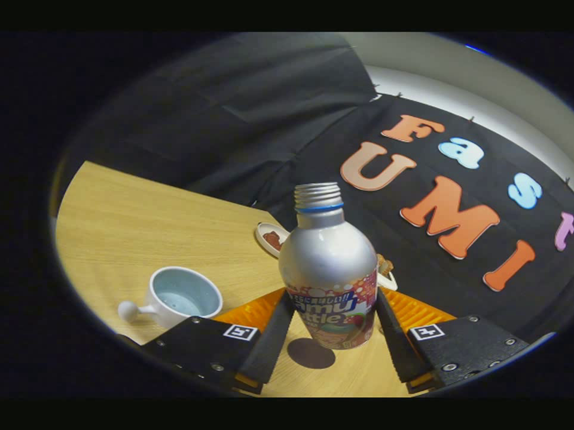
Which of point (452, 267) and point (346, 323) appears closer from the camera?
point (346, 323)

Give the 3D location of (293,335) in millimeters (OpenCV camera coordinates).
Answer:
(-3, 271, 317)

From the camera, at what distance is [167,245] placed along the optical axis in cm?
32.3

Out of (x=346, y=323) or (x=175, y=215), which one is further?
(x=175, y=215)

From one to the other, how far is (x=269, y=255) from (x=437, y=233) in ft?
2.083

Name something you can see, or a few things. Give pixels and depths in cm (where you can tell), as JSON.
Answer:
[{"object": "pale cup", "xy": [179, 296], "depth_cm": 21.1}, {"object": "uncapped silver aluminium bottle", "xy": [327, 269], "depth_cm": 9.7}, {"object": "wooden table", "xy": [139, 227]}]

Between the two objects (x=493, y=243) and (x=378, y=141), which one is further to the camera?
(x=378, y=141)

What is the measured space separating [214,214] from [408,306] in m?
0.560

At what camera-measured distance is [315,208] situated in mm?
104

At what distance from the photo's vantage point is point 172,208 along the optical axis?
0.431 meters

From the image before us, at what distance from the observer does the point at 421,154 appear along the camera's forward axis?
2.308 feet

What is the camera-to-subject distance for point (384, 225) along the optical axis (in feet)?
2.426

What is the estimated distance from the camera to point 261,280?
1.434 feet

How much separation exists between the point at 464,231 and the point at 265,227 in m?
0.770

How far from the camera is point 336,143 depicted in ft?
3.009

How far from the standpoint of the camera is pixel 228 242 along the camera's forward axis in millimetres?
490

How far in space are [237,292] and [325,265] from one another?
314 mm

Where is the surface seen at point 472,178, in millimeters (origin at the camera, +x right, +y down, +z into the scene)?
(773, -198, 542)
